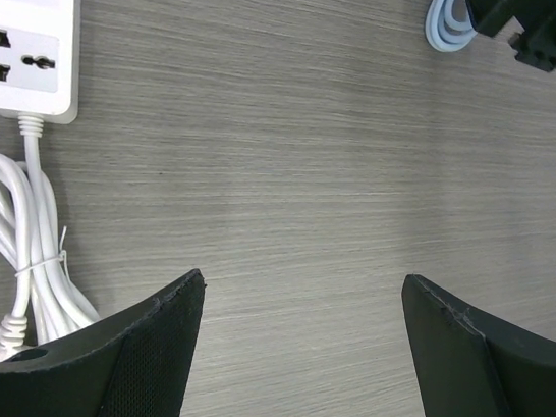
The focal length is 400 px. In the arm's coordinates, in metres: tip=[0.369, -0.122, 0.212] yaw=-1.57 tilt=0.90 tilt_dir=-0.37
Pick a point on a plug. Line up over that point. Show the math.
Plug: at (33, 15)
Spot straight below the gripper: (208, 238)
Offset right in the image ≈ -0.110 m
Offset up in the image ≈ 0.140 m
Image right, in the arm's axes = (cos(yaw), sin(yaw)) = (cos(-1.57), sin(-1.57)) = (0.001, -1.000)
Image up, in the arm's axes = (-sin(yaw), cos(yaw)) = (1.000, 0.001)
Move = offset right · image right + offset up · image up = -0.110 · (0.001, -1.000) + 0.140 · (1.000, 0.001) = (0.140, 0.110) m
New position = tip + move = (0.369, -0.122) + (0.140, 0.110) = (0.509, -0.012) m
Distance to move = √(0.140² + 0.110²) = 0.178 m
Lined up already (within 0.02 m)? 0.178 ≥ 0.02, so no
